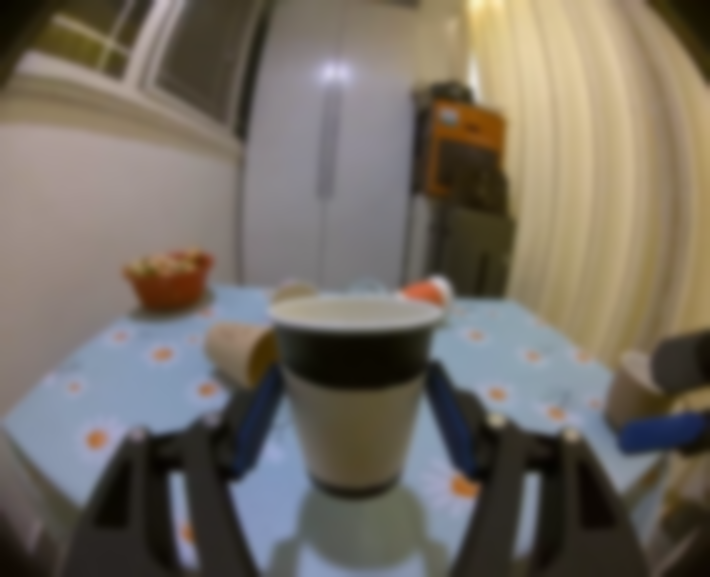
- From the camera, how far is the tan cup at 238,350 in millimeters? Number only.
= 218
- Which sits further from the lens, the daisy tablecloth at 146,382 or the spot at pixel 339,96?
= spot at pixel 339,96
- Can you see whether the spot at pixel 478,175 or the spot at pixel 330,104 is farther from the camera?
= spot at pixel 330,104
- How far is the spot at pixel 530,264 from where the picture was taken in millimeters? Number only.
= 1054
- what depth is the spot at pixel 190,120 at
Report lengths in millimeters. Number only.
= 762
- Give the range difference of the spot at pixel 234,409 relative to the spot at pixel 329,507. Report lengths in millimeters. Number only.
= -57
